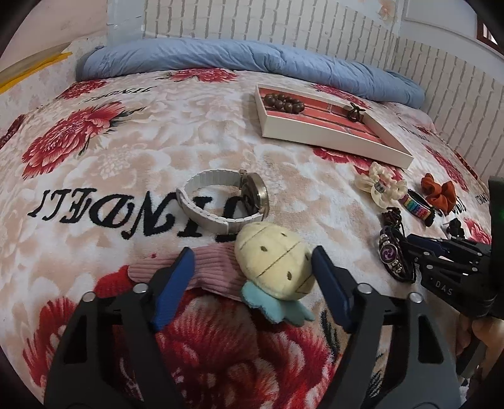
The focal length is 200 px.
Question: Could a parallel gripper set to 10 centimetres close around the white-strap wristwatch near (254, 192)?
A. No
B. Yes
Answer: B

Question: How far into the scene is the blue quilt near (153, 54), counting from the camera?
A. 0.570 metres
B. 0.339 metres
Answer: A

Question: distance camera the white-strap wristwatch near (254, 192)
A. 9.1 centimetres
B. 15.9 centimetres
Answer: B

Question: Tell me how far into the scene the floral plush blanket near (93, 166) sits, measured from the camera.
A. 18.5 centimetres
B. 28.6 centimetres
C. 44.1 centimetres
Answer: A

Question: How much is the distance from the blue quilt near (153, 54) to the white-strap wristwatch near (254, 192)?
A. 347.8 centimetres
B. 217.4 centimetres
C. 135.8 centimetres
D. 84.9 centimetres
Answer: D

